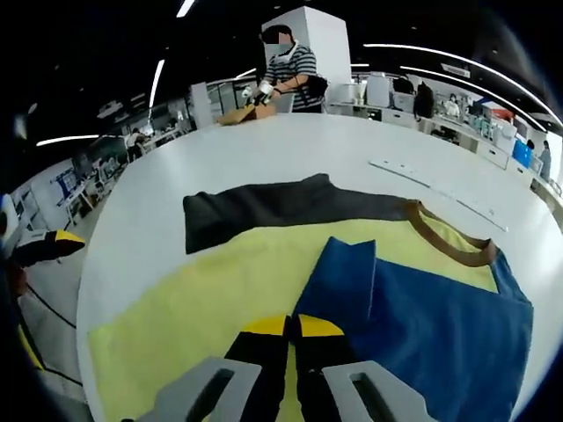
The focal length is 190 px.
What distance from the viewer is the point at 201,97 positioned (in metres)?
3.654

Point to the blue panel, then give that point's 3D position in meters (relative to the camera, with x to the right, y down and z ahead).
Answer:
(422,325), at (0.092, 0.067, 0.091)

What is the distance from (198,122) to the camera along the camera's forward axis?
4.017 meters

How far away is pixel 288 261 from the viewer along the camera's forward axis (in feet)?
0.481

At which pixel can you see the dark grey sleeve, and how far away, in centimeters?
(264, 207), 21.5 centimeters

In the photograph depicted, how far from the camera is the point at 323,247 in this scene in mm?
156

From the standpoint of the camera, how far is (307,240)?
164 mm

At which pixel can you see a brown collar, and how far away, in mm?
[449, 242], 145 mm

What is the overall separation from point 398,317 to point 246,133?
2.406 feet

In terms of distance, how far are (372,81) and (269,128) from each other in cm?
191.7

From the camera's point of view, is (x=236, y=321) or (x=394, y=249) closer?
(x=236, y=321)

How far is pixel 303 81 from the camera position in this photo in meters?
1.030

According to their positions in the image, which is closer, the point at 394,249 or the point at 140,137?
the point at 394,249

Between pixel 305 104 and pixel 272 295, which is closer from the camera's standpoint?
pixel 272 295

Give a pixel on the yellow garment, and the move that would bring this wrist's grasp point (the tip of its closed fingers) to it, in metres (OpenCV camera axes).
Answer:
[220, 281], offset (-0.068, -0.012, 0.015)

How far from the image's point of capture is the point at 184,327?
113 millimetres

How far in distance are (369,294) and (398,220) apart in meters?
0.113

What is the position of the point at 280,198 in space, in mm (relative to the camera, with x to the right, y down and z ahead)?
(-11, -36, 221)

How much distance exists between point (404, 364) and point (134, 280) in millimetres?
264

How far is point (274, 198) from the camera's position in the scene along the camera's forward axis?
0.222 meters

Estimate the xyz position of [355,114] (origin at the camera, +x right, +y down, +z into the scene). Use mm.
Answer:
(992, -1702, 2279)
